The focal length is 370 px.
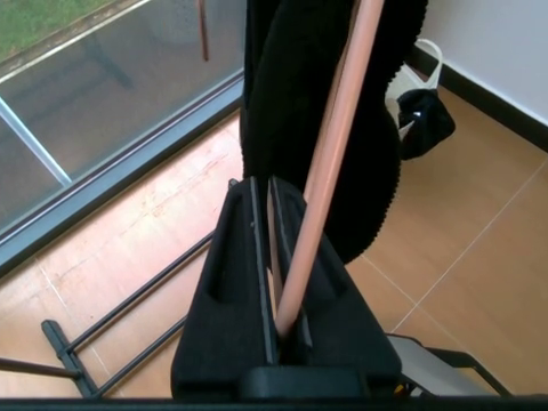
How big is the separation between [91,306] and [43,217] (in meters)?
0.348

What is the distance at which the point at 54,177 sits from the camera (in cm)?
113.4

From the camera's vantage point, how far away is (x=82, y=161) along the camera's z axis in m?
1.179

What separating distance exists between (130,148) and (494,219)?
4.078 ft

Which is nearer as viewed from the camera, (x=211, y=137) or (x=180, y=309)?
(x=180, y=309)

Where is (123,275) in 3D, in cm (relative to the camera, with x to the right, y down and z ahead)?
(-48.0, 22.4, 115.0)

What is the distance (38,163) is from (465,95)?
1.510 metres

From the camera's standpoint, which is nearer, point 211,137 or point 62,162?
point 62,162

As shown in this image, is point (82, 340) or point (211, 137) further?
point (211, 137)

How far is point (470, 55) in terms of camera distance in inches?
53.69

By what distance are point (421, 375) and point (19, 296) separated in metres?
1.161

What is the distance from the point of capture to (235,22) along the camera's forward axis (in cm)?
125.7

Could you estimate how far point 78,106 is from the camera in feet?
3.335

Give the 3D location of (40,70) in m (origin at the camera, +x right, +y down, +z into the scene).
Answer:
(-0.577, -0.336, 0.862)

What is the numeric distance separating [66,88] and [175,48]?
359 millimetres

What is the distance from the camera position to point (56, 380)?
100.5 centimetres

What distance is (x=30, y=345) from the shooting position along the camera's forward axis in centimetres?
104.2

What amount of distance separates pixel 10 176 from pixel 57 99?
27.6cm

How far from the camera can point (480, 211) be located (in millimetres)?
1282

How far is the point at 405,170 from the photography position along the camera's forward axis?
53.23 inches

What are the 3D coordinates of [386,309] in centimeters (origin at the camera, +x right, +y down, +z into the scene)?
(32.9, 30.6, 112.5)
